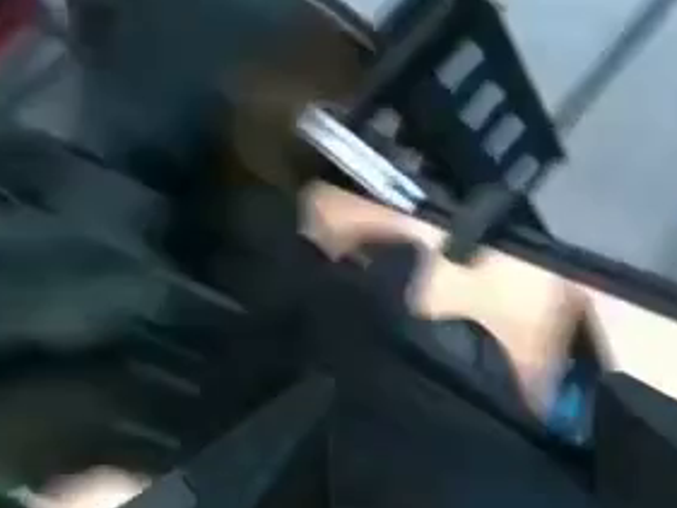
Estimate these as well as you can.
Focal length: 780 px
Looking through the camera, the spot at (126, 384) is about 13 cm away.
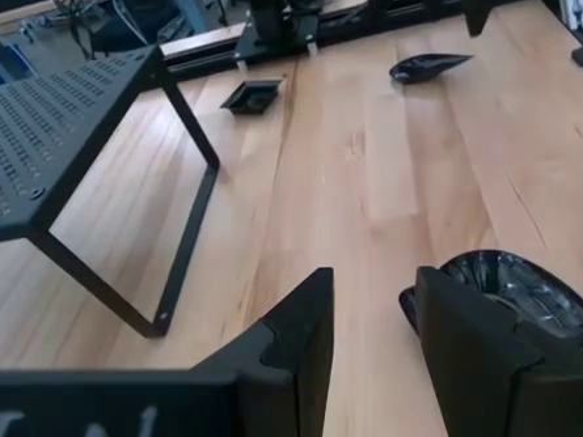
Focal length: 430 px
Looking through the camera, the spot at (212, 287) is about 35 cm away.
